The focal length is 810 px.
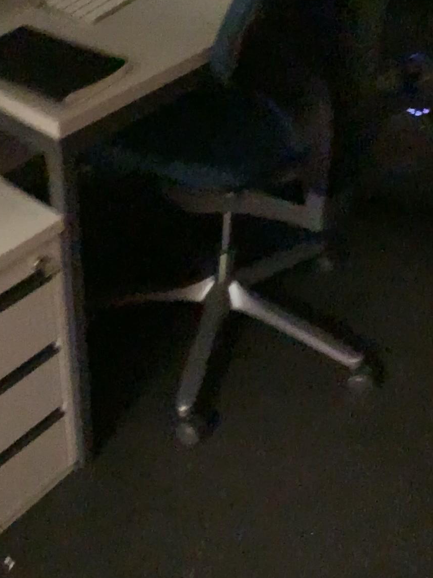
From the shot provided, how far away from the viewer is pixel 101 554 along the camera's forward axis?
1.44 meters

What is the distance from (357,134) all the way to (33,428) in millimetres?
774

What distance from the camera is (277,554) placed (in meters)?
1.47

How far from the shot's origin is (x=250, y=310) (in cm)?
187

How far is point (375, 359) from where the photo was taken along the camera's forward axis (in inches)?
71.7

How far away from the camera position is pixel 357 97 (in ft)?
4.45

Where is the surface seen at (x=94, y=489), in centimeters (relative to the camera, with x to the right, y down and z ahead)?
(-23, 38, 154)

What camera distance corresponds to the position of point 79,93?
3.62 feet

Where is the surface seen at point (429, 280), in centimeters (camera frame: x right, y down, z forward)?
(53, -2, 204)

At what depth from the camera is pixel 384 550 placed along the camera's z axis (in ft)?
4.87

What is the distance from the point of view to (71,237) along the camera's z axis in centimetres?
124

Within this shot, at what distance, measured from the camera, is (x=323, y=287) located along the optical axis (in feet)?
6.51

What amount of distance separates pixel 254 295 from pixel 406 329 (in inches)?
14.1

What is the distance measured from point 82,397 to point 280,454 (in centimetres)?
42

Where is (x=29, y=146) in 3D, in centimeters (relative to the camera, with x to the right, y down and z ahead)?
(-27, -21, 117)
